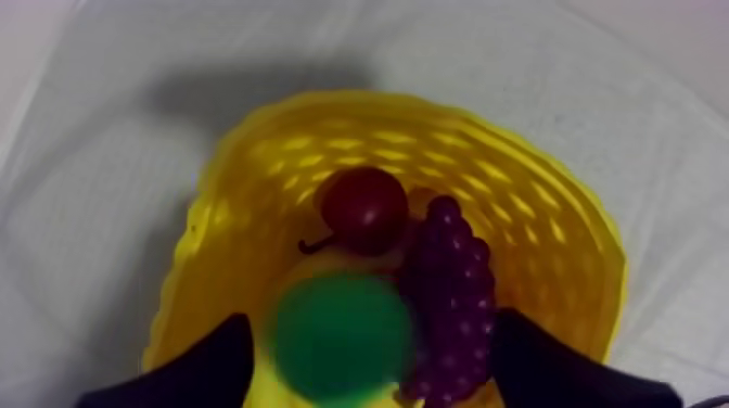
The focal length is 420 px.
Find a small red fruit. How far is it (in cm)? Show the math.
Location: (366, 207)
Opposite edges: (321, 209), (408, 212)
Size in pixels = √((408 - 321)² + (212 - 209)²) = 87 px
Physical size ≈ 4.9 cm
Distance = focal length · physical size / size in pixels = 420 · 4.9 / 87 = 23.7 cm
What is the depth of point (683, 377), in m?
0.264
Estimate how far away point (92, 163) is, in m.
0.280
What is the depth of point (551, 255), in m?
0.201
